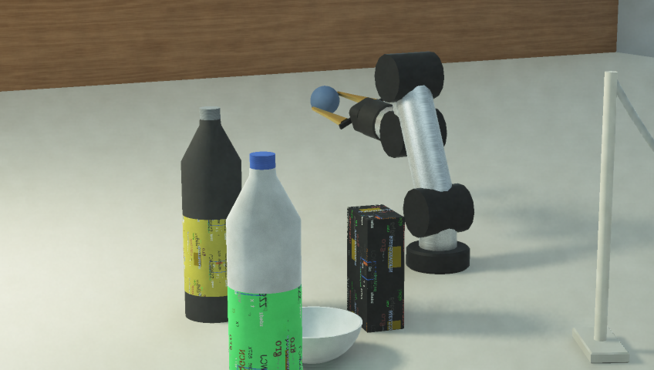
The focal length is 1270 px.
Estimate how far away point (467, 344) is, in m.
1.760
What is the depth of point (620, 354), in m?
1.678
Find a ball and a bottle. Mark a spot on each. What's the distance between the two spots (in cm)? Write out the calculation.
Ball: pixel (325, 99), depth ≈ 242.2 cm
Bottle: pixel (207, 216), depth ≈ 182.4 cm
Gap across the image ≈ 26.8 cm
Depth gap = 242.2 - 182.4 = 59.8 cm
Distance = √(gap across the image² + depth gap²) = √(26.8² + 59.8²) = 65.5 cm
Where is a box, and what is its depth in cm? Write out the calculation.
Location: (375, 267)
Edges: (375, 205), (375, 331)
Size in the image = 331 - 205 = 126 px
Real size ≈ 18.2 cm
Depth = focal length · real size / size in the image = 1270 · 18.2 / 126 = 183.4 cm
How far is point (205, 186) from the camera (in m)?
1.815
